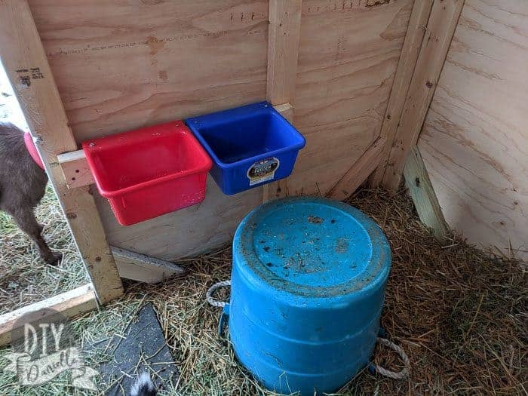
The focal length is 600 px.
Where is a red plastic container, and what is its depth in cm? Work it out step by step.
Location: (148, 170)
Endpoints: (93, 173), (210, 167)
Size in the image = sqrt((210 - 93)**2 + (173 - 167)**2) = 117 px
Actual size ~ 28.4 cm
Distance = focal length * actual size / size in the image = 600 * 28.4 / 117 = 145.6 cm
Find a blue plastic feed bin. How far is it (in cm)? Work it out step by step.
Location: (307, 293)
Endpoints: (293, 391), (317, 199)
Size in the image = sqrt((317 - 293)**2 + (391 - 199)**2) = 193 px
Actual size ~ 46.4 cm
Distance = focal length * actual size / size in the image = 600 * 46.4 / 193 = 144.2 cm
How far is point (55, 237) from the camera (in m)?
2.067
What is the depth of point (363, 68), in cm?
178.2
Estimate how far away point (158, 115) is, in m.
1.517
